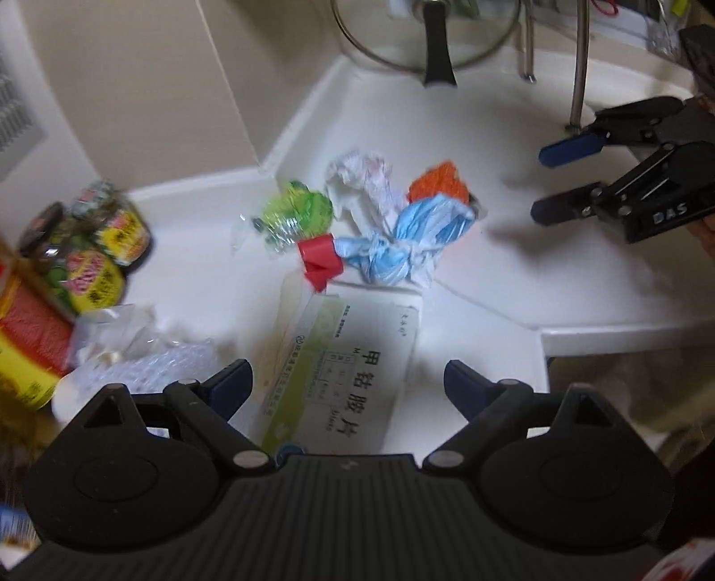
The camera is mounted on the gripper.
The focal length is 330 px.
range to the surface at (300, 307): 8.9 in
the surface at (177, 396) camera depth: 3.4 in
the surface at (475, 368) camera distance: 7.5 in
